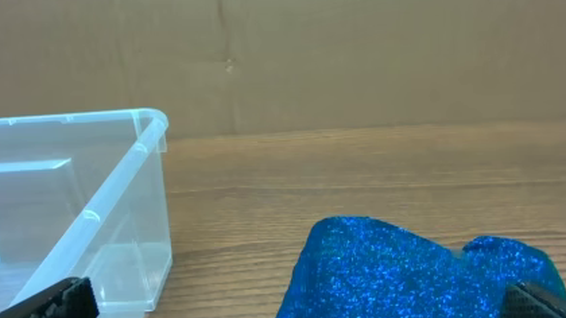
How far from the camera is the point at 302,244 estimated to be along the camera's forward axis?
1.341 ft

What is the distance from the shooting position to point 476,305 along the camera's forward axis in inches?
10.85

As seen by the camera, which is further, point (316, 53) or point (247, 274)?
point (316, 53)

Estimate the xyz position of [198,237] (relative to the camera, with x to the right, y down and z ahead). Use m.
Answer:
(-0.082, 0.077, 0.435)

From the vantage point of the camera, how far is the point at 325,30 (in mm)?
585

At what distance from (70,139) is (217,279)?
17.2cm

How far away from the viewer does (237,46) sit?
600 millimetres

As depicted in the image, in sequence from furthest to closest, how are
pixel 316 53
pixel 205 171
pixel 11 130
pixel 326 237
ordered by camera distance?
pixel 316 53
pixel 205 171
pixel 11 130
pixel 326 237

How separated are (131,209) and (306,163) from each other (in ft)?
0.94

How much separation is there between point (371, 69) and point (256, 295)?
0.37 m

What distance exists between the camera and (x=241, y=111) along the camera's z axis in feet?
2.10

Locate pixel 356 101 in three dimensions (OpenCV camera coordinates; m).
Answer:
(0.106, -0.083, 0.626)

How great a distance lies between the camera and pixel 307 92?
623mm

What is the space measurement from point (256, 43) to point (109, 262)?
0.40 meters

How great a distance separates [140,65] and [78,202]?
0.29 m

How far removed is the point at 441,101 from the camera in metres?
0.62

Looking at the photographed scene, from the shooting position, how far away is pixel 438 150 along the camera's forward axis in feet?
1.82

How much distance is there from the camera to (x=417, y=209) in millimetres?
443

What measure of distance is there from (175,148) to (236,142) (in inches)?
3.37

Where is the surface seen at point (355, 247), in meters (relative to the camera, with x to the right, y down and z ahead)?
(0.054, 0.065, 0.324)

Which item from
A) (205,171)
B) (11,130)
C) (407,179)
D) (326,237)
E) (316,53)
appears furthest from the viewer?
(316,53)

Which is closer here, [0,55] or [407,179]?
[407,179]
